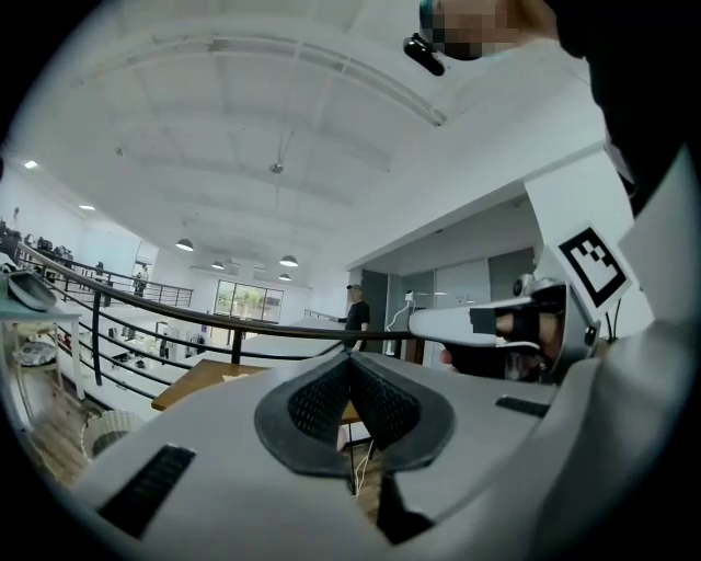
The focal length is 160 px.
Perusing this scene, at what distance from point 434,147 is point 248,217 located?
4905mm

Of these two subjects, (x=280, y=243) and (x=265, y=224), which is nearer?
(x=265, y=224)

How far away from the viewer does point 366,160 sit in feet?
7.51

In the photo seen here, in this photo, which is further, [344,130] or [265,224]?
[265,224]

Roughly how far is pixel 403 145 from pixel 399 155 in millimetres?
174

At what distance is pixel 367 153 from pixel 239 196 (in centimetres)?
330.7

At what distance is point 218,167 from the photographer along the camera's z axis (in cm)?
252.6

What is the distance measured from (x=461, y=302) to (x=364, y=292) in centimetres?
228.0

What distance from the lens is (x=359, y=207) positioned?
3.37 m

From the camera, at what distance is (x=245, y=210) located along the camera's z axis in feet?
13.18

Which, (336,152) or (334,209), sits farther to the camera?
(334,209)

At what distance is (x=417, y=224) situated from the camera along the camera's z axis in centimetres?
173.8

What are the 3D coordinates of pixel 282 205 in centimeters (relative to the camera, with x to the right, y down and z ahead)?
(-172.8, -182.2, 393.0)

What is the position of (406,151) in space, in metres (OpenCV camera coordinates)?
(0.851, -1.820, 2.018)

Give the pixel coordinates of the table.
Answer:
(197,384)

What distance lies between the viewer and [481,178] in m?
1.05

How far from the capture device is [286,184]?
316.6 cm

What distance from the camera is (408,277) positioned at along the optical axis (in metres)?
4.64
